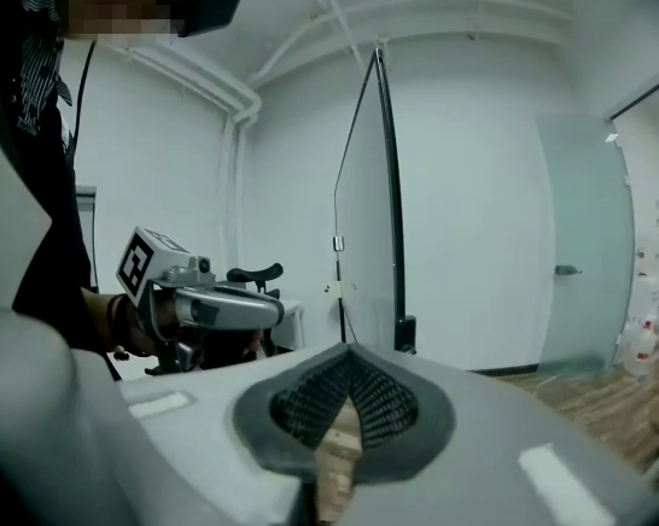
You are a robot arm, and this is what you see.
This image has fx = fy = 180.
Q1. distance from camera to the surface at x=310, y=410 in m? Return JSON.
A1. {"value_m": 0.079}

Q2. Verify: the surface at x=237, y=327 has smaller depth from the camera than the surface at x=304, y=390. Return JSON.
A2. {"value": false}

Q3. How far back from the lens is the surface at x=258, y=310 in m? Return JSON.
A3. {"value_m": 0.150}

